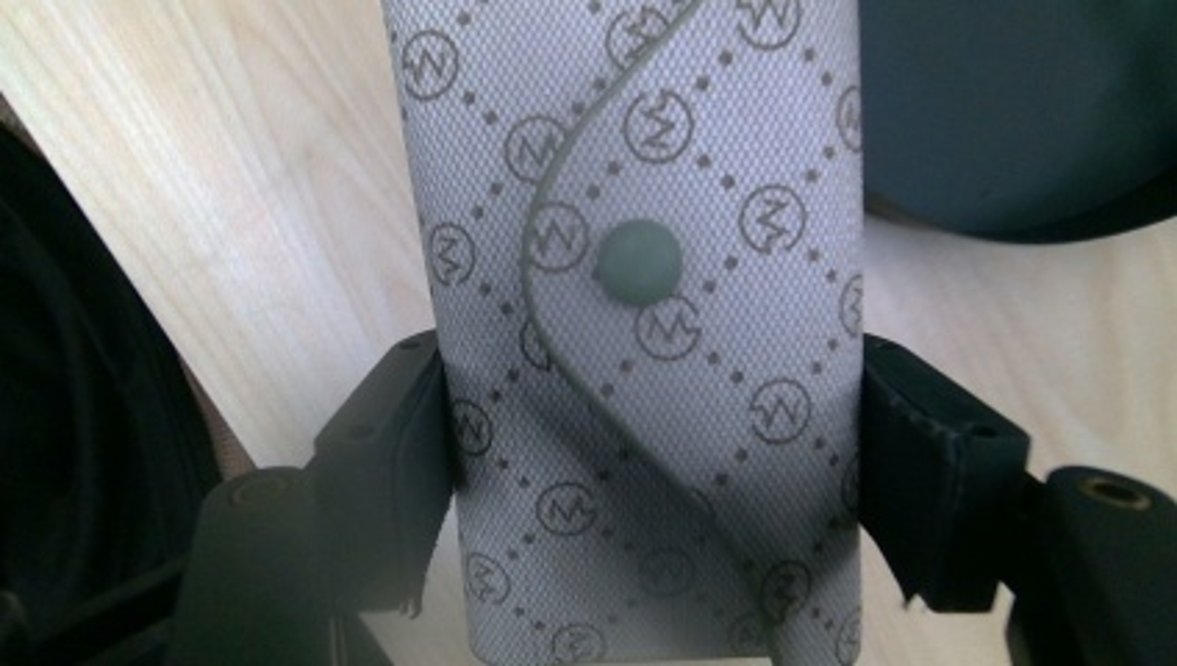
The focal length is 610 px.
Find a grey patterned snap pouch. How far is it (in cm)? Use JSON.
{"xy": [634, 131], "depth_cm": 6.1}
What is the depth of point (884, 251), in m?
0.171
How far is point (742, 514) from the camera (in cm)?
7.1
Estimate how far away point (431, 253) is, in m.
0.072
